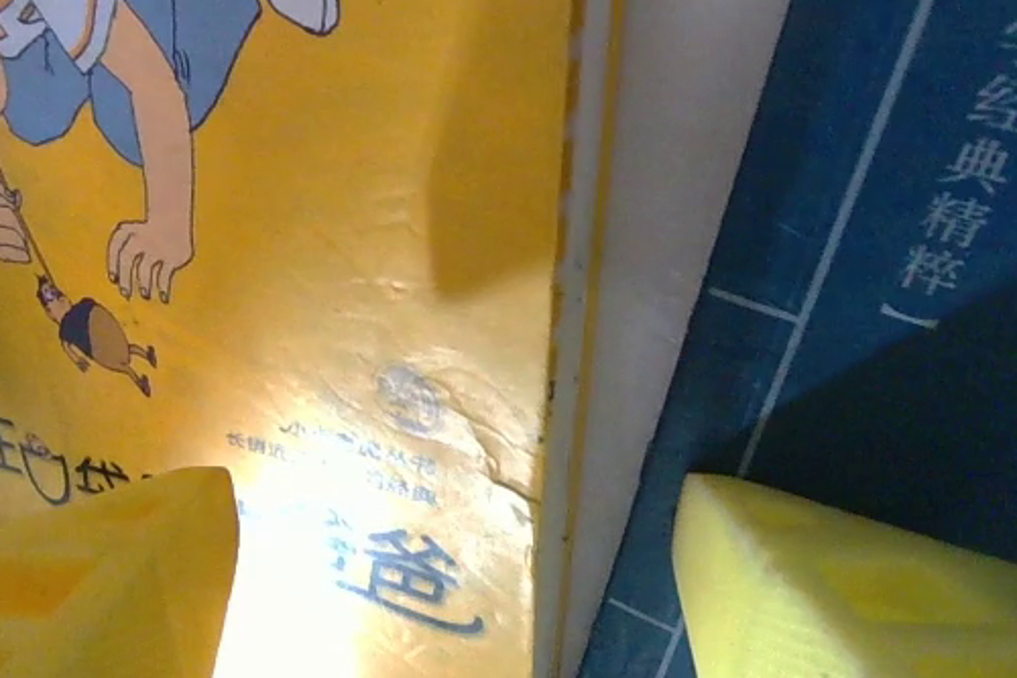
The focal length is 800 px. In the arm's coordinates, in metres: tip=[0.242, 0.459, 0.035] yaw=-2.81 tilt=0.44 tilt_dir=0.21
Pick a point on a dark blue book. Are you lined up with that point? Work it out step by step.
Dark blue book: pixel (961, 141)
Going straight down, the gripper lands at: (467, 494)
Gap right in the image: about 0.041 m
Gap up in the image: about 0.048 m
Image right, in the arm's axes = (cos(yaw), sin(yaw)) = (cos(-2.81), sin(-2.81)) = (-0.946, -0.326)
Image up, in the arm's axes = (-sin(yaw), cos(yaw)) = (0.326, -0.946)
Move = gap right * image right + gap up * image up = 0.041 * (-0.946, -0.326) + 0.048 * (0.326, -0.946) = (-0.023, -0.059) m
Target = tip + move = (0.242, 0.459) + (-0.023, -0.059) = (0.219, 0.400) m
Distance to move = sqrt((-0.023)^2 + (-0.059)^2) = 0.063 m
Lined up (within 0.02 m)? 0.063 >= 0.02, so no
